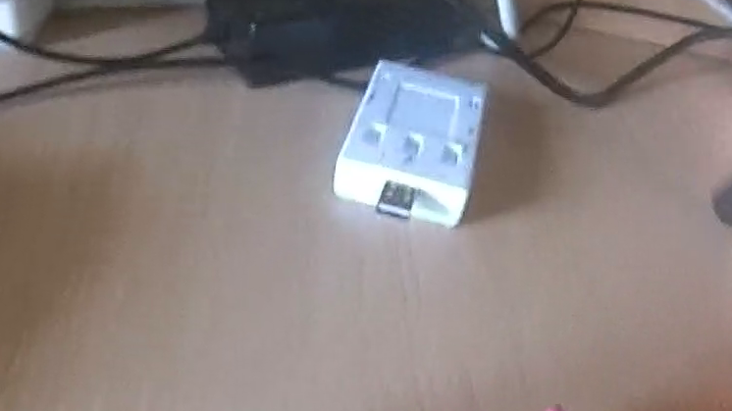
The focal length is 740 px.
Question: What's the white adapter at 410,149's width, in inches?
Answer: 1.8 in

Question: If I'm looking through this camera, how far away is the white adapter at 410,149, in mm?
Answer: 256 mm

